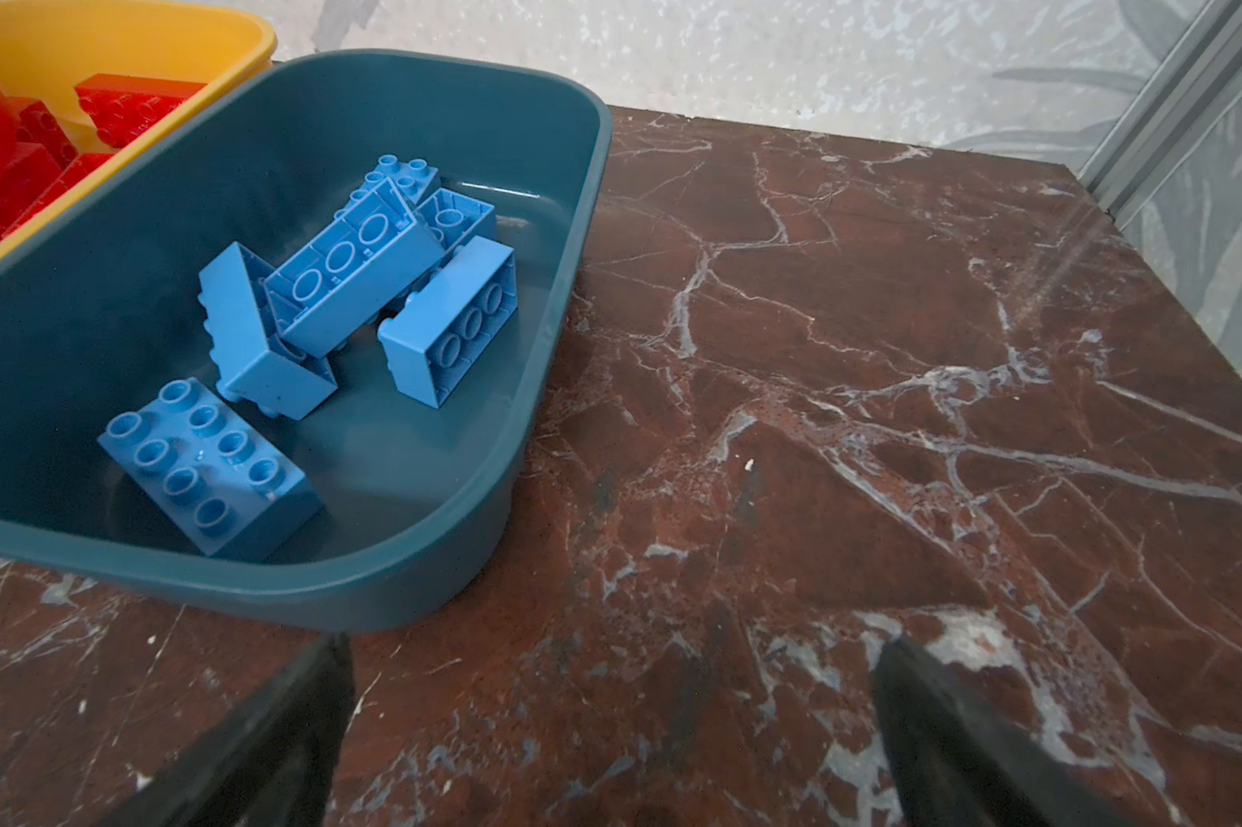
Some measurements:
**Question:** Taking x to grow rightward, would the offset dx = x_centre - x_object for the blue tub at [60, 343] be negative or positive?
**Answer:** Positive

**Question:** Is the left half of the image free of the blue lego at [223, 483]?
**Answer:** No

